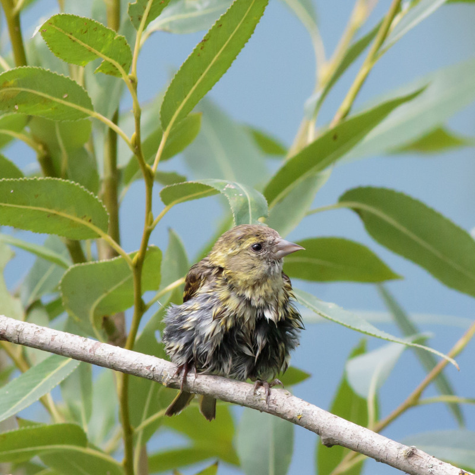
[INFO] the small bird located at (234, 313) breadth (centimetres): 5
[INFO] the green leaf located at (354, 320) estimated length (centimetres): 7
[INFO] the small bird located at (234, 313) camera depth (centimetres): 41
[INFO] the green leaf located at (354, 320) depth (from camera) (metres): 0.38
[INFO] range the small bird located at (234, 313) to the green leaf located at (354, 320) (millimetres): 55
